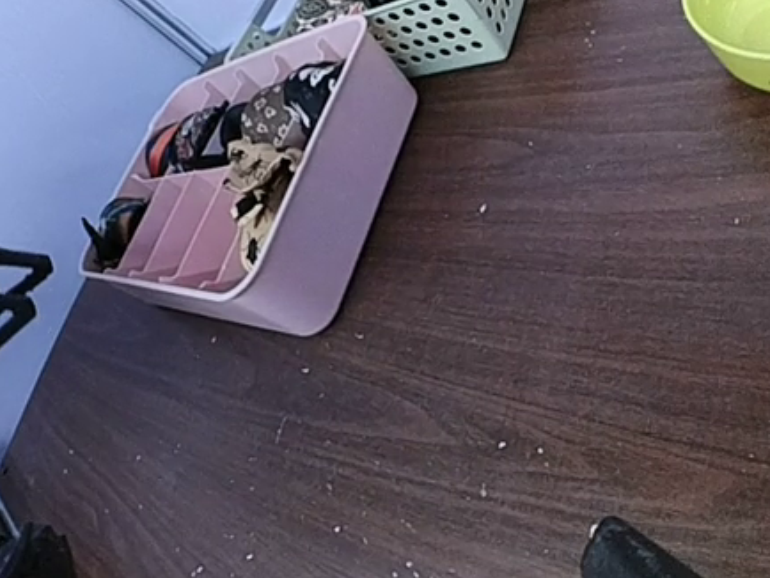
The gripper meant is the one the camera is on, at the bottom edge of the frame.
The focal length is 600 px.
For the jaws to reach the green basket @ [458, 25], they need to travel 99 millimetres to the right, 69 millimetres up and 368 millimetres forward.
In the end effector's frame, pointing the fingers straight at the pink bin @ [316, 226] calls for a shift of 2 millimetres to the left and 56 millimetres down.
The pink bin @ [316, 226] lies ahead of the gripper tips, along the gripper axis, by 294 millimetres.
